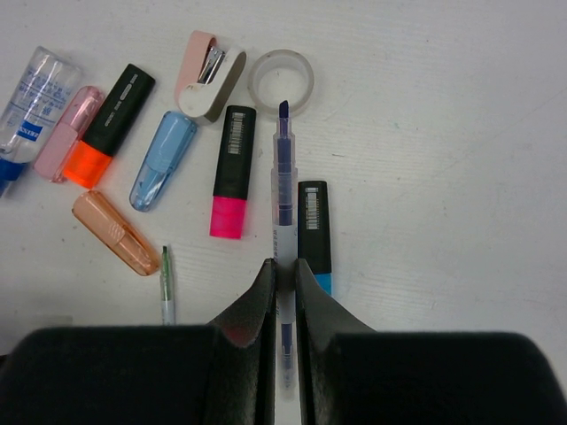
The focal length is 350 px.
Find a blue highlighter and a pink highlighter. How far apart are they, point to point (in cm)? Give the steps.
Blue highlighter: pixel (174, 135), depth ~ 27.2 cm
Pink highlighter: pixel (77, 117), depth ~ 27.8 cm
Gap across the image ~ 8.2 cm
Depth gap = 27.8 - 27.2 = 0.6 cm
Total distance = sqrt(gap across the image**2 + depth gap**2) = sqrt(8.2**2 + 0.6**2) = 8.2 cm
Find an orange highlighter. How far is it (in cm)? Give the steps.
Pixel: (99, 145)
Edges: (75, 182), (144, 73)
Apparent size = sqrt((144 - 75)**2 + (182 - 73)**2) = 129 px
Real size ~ 10.3 cm
Distance = focal length * real size / apparent size = 350 * 10.3 / 129 = 27.9 cm
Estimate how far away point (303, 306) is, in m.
0.092
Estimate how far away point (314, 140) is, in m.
0.283
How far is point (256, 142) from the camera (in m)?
0.284
